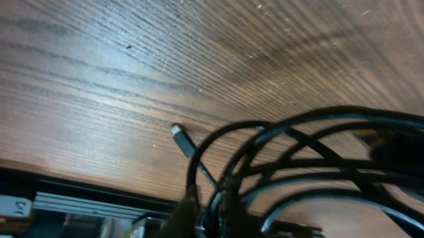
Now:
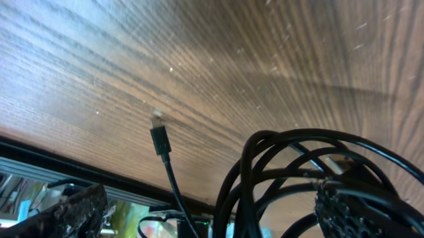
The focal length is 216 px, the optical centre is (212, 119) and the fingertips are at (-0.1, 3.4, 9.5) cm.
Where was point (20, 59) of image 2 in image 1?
[93, 116]
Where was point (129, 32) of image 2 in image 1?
[160, 70]
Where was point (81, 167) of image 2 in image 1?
[153, 201]
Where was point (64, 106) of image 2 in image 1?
[129, 147]
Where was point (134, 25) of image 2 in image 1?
[162, 64]
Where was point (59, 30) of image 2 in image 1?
[112, 86]
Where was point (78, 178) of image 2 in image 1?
[153, 211]
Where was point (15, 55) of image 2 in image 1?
[89, 114]
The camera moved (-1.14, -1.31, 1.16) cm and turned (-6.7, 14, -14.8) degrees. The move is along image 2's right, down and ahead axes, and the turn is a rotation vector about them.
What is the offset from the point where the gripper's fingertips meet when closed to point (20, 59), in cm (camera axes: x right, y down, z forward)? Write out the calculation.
Match in image 1: (93, 116)
Lens distortion: small
Without the rotation = (93, 116) rotated by (6.7, -14, 14.8) degrees = (19, 43)
Shift in y = 43 - 59 = -16 px
Pixels from centre = 43 - 119 = -76 px
Depth = (focal length * move down - pixels from centre * move ahead) / shift = (216 * (-1.31) - (-76) * 1.16) / (-16) = (-282.96 - (-88.16)) / (-16) = -194.8 / (-16) = 12.2 cm
Right of the camera ~ -11.0 cm
Down from the camera ~ -3.5 cm
Offset = (right, down, depth) - fingertips = (-11.0, -3.5, 12.2) - (-0.1, 3.4, 9.5) = (-10.9, -6.9, 2.7) cm
If I closed now, would that point be between the fingertips? no
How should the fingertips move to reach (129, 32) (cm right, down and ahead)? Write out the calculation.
Match in image 1: (160, 70)
Lens distortion: small
Without the rotation = (160, 70) rotated by (6.7, -14, 14.8) degrees = (117, 16)
Shift in y = 16 - 32 = -16 px
Pixels from centre = 16 - 119 = -103 px
Depth = (focal length * move down - pixels from centre * move ahead) / shift = (216 * (-1.31) - (-103) * 1.16) / (-16) = (-282.96 - (-119.48)) / (-16) = -163.48 / (-16) = 10.2 cm
Right of the camera = (x - centre x) * depth / focal length = (129 - 212) * 10.2 / 216 = -3.9 cm
Down from the camera = (y - centre y) * depth / focal length = (32 - 119) * 10.2 / 216 = -4.1 cm
Offset = (right, down, depth) - fingertips = (-3.9, -4.1, 10.2) - (-0.1, 3.4, 9.5) = (-3.8, -7.5, 0.7) cm
If I closed now, would that point be between the fingertips? no
